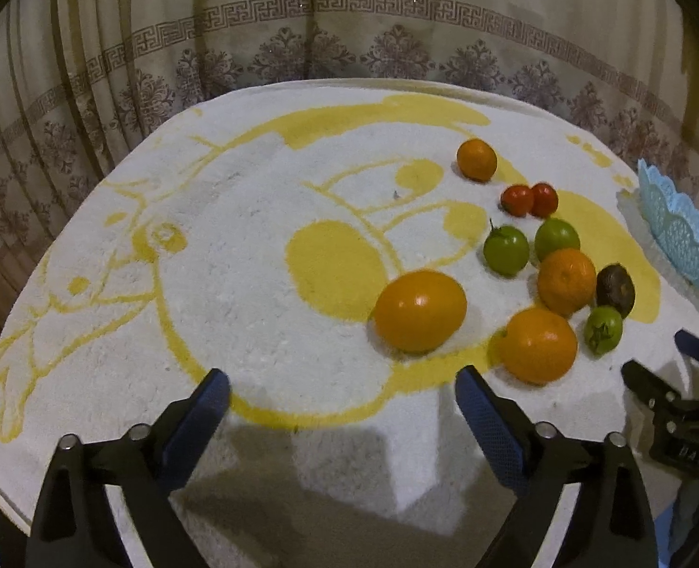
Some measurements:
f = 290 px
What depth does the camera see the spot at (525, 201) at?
~0.193 m.

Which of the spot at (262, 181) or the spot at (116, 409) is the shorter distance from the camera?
The spot at (116, 409).

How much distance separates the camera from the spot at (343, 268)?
~0.165 m.

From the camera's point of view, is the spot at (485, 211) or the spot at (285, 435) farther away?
The spot at (485, 211).

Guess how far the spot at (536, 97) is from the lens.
~0.443 m.

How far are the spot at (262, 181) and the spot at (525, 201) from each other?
~0.207 m.

